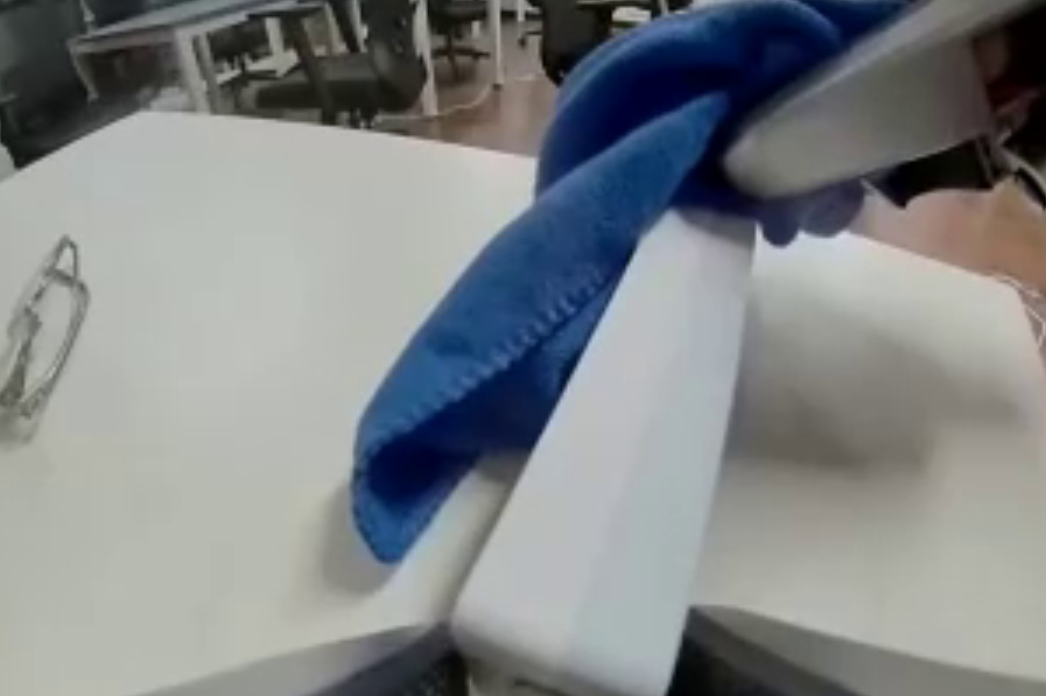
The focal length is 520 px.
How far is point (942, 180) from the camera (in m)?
0.16
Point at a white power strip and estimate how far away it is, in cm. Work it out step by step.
Pixel: (620, 435)
Edges: (549, 421), (715, 495)
Apparent size = √((715 − 549)² + (495 − 421)²) = 182 px
True size ≈ 3.3 cm
Distance from the camera = focal length × true size ÷ apparent size = 520 × 3.3 ÷ 182 = 9.4 cm
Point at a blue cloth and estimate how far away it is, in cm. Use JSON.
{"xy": [550, 225], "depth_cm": 13.0}
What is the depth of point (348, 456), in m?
0.16
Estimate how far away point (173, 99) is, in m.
2.47
